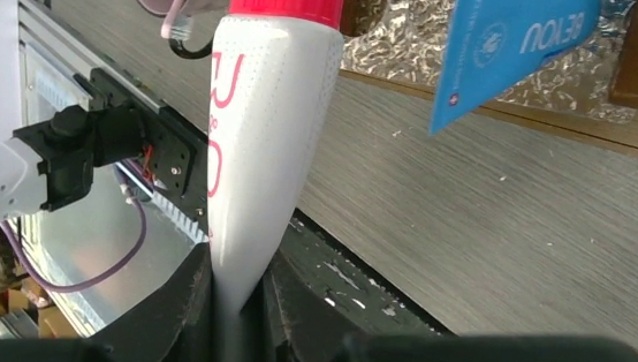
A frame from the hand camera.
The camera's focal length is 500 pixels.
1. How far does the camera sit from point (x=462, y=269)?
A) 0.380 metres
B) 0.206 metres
A)
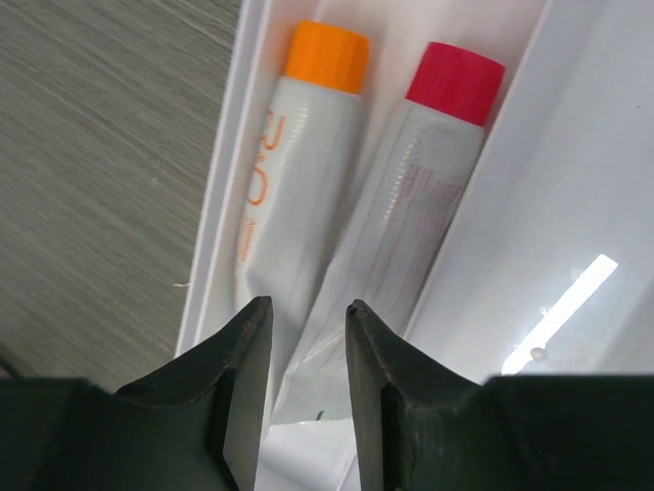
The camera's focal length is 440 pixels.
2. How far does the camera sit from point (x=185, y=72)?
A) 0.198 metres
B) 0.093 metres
A)
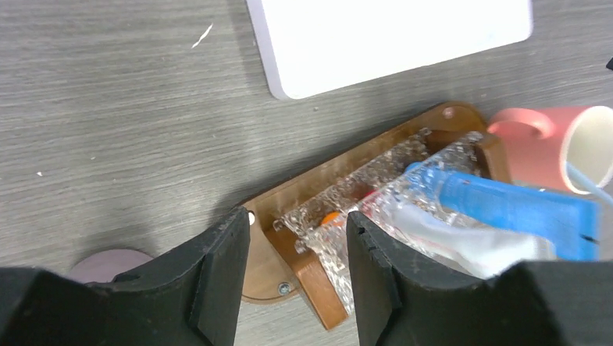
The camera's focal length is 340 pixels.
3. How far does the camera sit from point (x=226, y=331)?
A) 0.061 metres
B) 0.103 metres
B)
